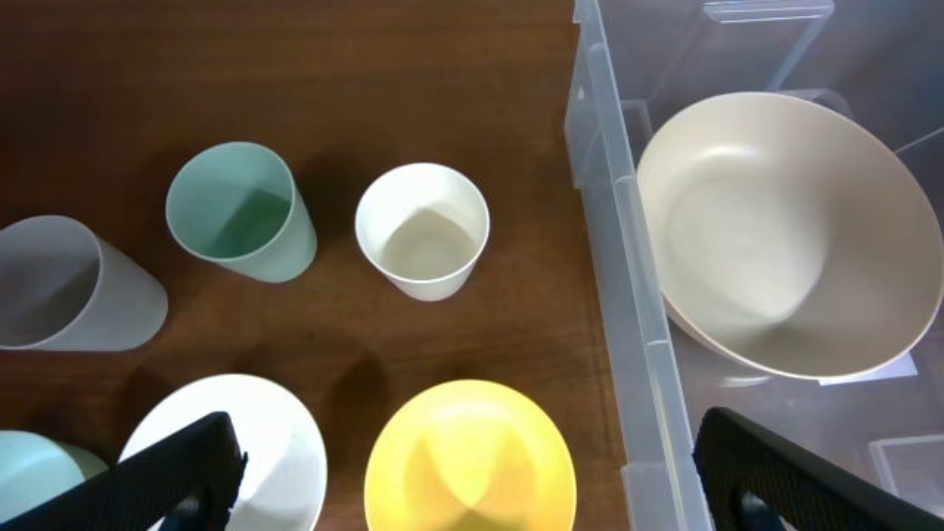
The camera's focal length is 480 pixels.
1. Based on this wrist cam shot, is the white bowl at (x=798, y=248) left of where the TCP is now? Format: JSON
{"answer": false}
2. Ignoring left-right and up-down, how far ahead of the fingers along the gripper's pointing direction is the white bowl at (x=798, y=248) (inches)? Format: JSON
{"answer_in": 10.4}
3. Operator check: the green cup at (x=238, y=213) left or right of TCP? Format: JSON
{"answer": "left"}
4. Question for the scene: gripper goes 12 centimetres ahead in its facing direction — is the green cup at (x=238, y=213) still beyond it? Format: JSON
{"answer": true}
